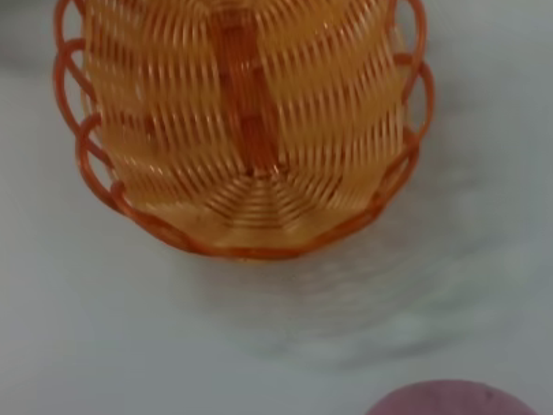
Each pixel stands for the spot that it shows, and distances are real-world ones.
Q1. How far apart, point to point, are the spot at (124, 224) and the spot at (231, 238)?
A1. Roughly 5 centimeters

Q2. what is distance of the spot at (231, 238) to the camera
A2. Roughly 27 centimeters

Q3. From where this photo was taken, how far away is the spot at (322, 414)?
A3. Roughly 27 centimeters

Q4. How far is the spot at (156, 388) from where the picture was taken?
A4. Roughly 27 centimeters

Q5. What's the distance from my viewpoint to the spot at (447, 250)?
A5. Roughly 29 centimeters

